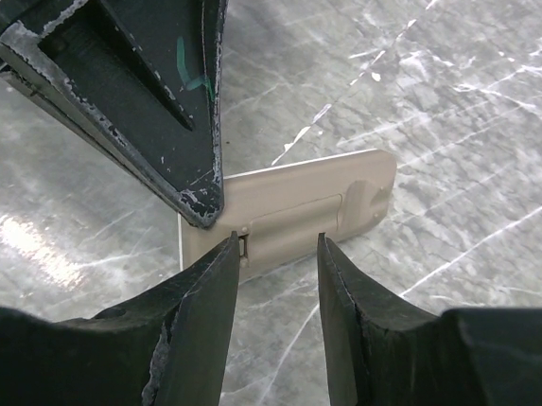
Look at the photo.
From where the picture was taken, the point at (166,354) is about 6.8 centimetres away.
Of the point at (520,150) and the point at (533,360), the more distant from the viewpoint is the point at (520,150).
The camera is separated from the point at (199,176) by 13.4 centimetres.
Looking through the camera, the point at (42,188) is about 19.7 centimetres away.
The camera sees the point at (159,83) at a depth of 11.5 centimetres.
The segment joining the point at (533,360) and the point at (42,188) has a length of 21.8 centimetres.
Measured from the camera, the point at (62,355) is 4.4 centimetres away.
